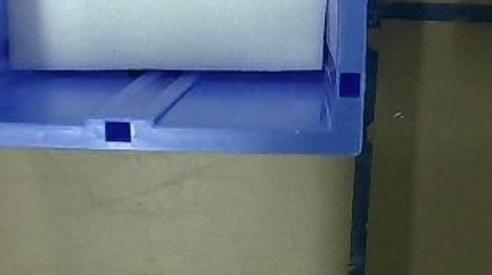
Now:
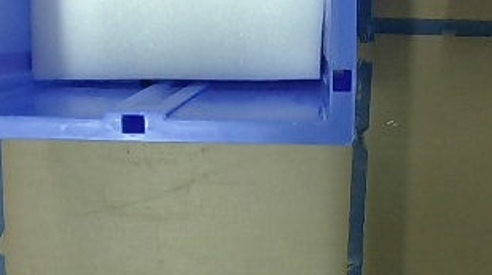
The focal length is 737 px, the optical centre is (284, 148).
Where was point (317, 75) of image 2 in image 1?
[319, 66]
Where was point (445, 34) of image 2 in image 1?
[457, 19]
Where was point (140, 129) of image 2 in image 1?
[126, 137]
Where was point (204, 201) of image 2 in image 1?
[197, 197]
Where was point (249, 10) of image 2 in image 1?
out of view
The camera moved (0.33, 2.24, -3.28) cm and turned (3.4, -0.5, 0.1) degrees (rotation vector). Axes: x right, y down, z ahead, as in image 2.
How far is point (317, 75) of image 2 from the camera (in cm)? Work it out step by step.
Match in image 1: (319, 66)
Lens distortion: small
With the camera's turn undone = (319, 66) rotated by (-3.4, 0.5, -0.1) degrees = (325, 110)
Parallax in y = 110 - 75 = 35 px
Pixels from centre = 110 - 148 = -38 px
Depth = (focal length · move down - pixels from centre · move ahead) / parallax = (737 · 2.24 - (-38) · (-3.28)) / 35 = (1650.88 - 124.64) / 35 = 1526.24 / 35 = 43.6 cm
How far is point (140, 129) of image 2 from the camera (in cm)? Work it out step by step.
Match in image 1: (126, 137)
Lens distortion: small
With the camera's turn undone = (126, 137) rotated by (-3.4, 0.5, -0.1) degrees = (133, 181)
Parallax in y = 181 - 129 = 52 px
Pixels from centre = 181 - 148 = 33 px
Depth = (focal length · move down - pixels from centre · move ahead) / parallax = (737 · 2.24 - 33 · (-3.28)) / 52 = (1650.88 - (-108.24)) / 52 = 1759.12 / 52 = 33.8 cm
